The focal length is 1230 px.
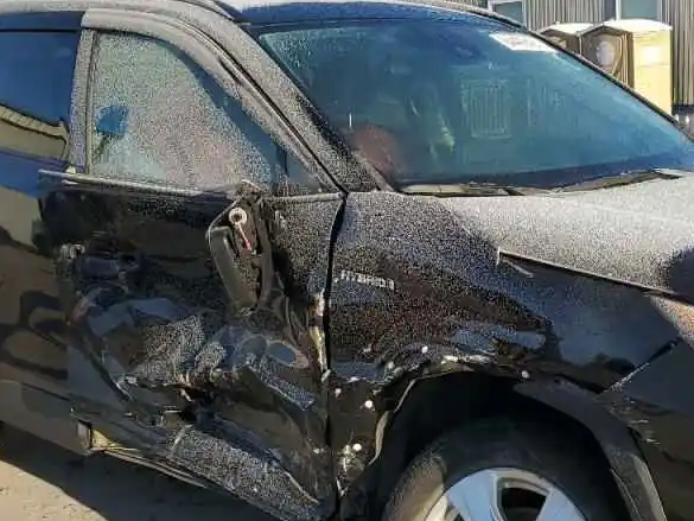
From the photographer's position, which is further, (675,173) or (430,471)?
(675,173)

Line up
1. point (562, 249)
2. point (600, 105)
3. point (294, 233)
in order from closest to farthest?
point (562, 249) → point (294, 233) → point (600, 105)

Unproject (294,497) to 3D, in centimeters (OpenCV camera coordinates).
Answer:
(-15, 67, 346)

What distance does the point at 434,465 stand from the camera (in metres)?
3.03

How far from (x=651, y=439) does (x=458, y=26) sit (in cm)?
215

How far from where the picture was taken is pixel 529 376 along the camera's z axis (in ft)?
9.10

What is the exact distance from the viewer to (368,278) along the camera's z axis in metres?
3.15

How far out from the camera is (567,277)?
277 cm

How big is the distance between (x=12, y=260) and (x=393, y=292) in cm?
184

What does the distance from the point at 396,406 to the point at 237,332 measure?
620 mm

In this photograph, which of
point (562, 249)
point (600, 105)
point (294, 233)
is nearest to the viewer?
point (562, 249)

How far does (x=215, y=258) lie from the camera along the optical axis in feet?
11.2

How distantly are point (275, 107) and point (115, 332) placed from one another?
0.95 meters

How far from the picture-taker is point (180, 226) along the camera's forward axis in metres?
3.67

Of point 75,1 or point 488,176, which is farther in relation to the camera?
point 75,1

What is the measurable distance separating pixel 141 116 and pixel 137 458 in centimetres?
110

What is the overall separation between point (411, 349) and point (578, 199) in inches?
24.5

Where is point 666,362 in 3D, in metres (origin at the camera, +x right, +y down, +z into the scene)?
(0.67, 0.21, 2.54)

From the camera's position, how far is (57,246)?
4.18 metres

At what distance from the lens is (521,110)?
3.96 metres

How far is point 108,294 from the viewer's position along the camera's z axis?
13.0 ft

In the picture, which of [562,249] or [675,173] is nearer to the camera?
[562,249]

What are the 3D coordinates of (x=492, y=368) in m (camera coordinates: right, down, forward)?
(0.34, 0.25, 2.85)
